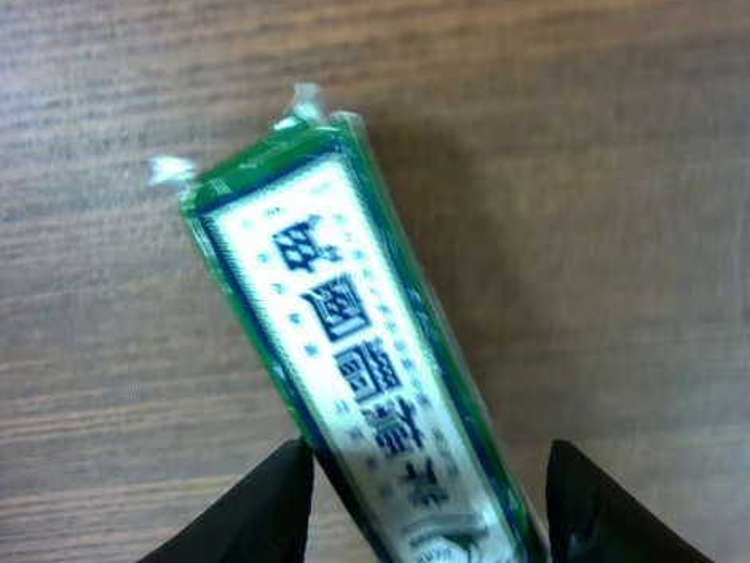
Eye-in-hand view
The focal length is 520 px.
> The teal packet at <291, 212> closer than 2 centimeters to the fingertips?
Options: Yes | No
No
